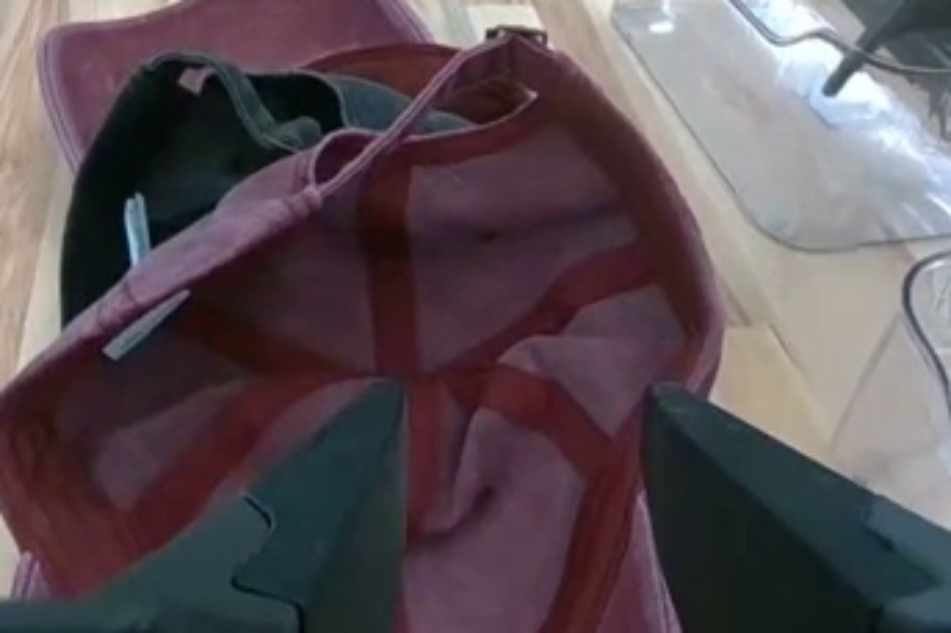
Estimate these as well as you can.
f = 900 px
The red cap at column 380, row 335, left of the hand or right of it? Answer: Left
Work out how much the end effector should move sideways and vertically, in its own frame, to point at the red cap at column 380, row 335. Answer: Left by 3.1 centimeters, then down by 7.5 centimeters
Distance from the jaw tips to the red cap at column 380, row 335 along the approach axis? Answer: 17.9 centimeters
